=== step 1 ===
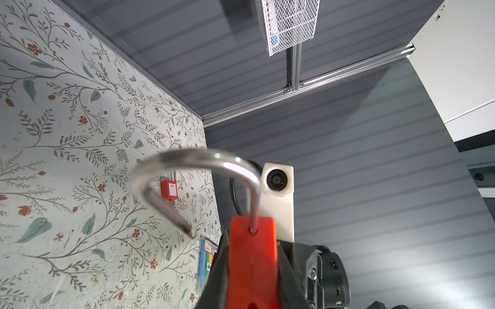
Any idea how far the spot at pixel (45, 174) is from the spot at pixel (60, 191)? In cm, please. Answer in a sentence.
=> I'd say 2.7 centimetres.
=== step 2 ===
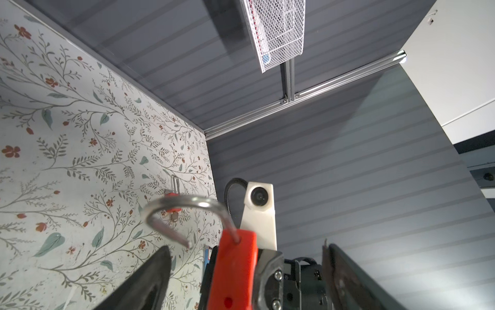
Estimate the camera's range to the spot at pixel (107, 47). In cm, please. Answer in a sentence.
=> It's about 42.3 centimetres away.
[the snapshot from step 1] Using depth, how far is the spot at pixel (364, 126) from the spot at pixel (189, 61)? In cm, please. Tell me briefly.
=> Roughly 69.9 centimetres.
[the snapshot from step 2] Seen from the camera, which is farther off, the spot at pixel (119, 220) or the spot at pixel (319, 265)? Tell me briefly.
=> The spot at pixel (119, 220), I'd say.
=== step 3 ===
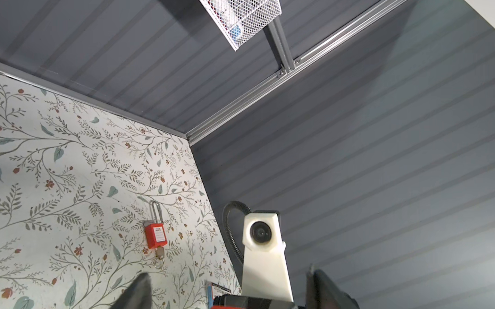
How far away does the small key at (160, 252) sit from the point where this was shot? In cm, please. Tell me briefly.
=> 50.6 centimetres.
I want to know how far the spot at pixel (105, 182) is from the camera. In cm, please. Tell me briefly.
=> Roughly 46.1 centimetres.
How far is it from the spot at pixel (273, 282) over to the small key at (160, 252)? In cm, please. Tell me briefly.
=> About 37.1 centimetres apart.
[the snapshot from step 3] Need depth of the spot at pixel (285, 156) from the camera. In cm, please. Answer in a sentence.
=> It's about 80.5 centimetres away.
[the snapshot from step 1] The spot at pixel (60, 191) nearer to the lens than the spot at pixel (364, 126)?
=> yes
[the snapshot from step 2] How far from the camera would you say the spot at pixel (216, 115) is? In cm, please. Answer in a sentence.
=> It's roughly 80.6 centimetres from the lens.
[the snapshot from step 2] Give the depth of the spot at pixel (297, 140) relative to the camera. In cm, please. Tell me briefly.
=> Roughly 79.1 centimetres from the viewpoint.
